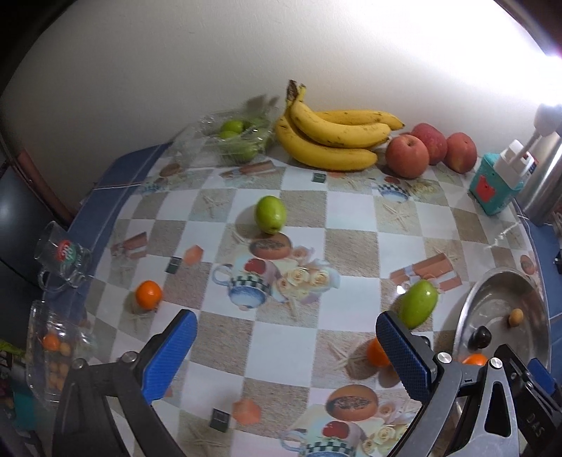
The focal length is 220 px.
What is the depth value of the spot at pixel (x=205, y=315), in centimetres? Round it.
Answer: About 23 cm.
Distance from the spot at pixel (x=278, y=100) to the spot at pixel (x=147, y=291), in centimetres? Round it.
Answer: About 41 cm.
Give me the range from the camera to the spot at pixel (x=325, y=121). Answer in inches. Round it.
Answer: About 11 in.
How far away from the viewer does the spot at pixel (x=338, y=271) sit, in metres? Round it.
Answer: About 0.24 m.
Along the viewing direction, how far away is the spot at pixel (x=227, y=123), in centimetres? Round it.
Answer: About 38 cm.
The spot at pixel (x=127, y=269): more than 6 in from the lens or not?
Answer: Yes.
